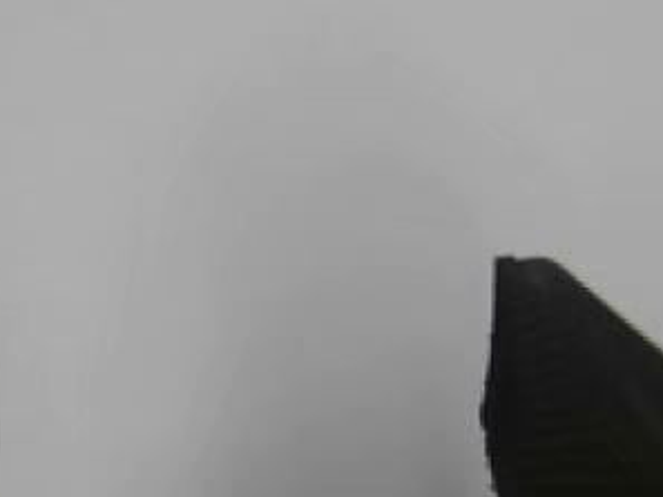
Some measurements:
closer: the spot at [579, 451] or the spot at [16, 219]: The spot at [579, 451].
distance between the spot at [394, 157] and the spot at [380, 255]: 41 mm.
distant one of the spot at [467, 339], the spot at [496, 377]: The spot at [467, 339].
